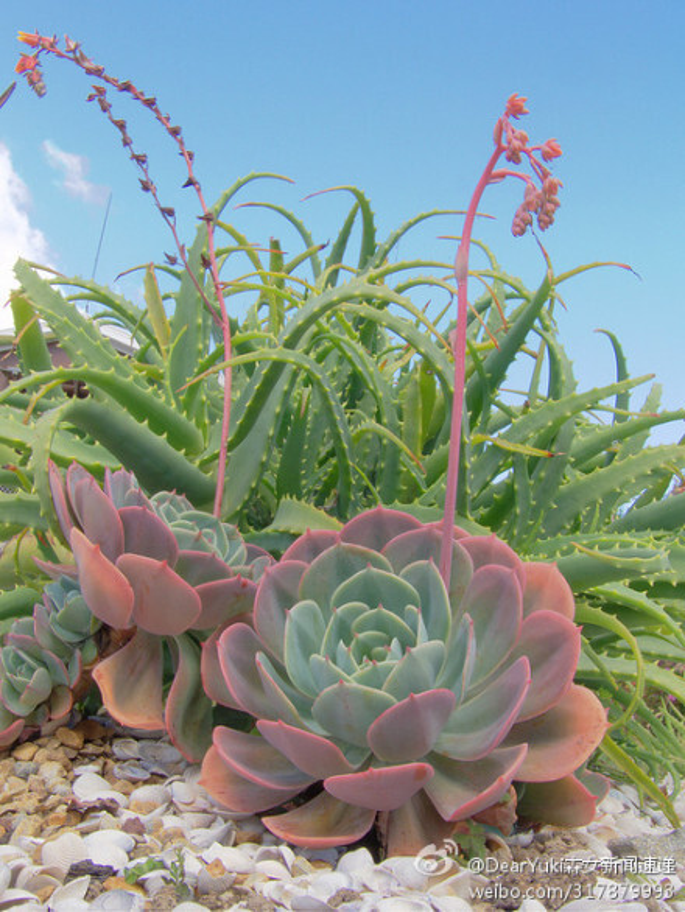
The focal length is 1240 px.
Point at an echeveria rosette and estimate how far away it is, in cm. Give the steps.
Location: (400, 688)
Edges: (217, 729), (578, 654)
Size in the image = sqrt((578 - 217)**2 + (729 - 654)**2) = 369 px
Actual size ~ 25.3 cm
Depth = focal length * actual size / size in the image = 1240 * 25.3 / 369 = 85.0 cm
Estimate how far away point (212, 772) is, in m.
0.860
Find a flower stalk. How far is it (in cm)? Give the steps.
Location: (523, 220)
Edges: (444, 579), (523, 98)
Size in the image = sqrt((523 - 444)**2 + (579 - 98)**2) = 487 px
Actual size ~ 30.2 cm
Depth = focal length * actual size / size in the image = 1240 * 30.2 / 487 = 76.9 cm
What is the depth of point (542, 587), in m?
0.910
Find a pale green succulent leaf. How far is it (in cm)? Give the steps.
Location: (486, 715)
Edges: (449, 755), (528, 663)
Size in the image = sqrt((528 - 449)**2 + (755 - 663)**2) = 121 px
Actual size ~ 8.1 cm
Depth = focal length * actual size / size in the image = 1240 * 8.1 / 121 = 83.0 cm
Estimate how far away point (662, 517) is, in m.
1.225
